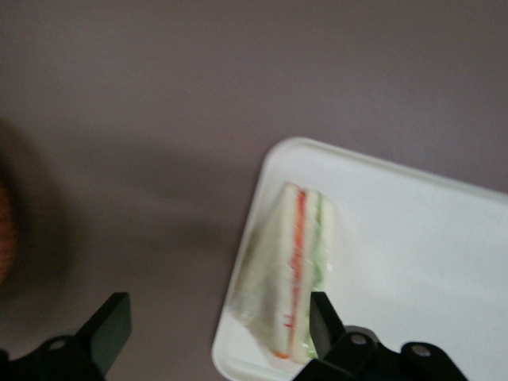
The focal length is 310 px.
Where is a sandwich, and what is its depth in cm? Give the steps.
Pixel: (289, 266)
Edge pixels: (268, 350), (294, 184)
Size in the image = √((294 − 268)² + (350 − 184)²) = 168 px
True size ≈ 16.7 cm
Depth = focal length × true size ÷ size in the image = 310 × 16.7 ÷ 168 = 30.8 cm
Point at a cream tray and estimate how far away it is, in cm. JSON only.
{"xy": [413, 230], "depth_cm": 30.5}
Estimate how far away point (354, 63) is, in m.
0.285
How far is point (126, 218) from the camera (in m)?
0.323
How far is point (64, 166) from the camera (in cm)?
31.8
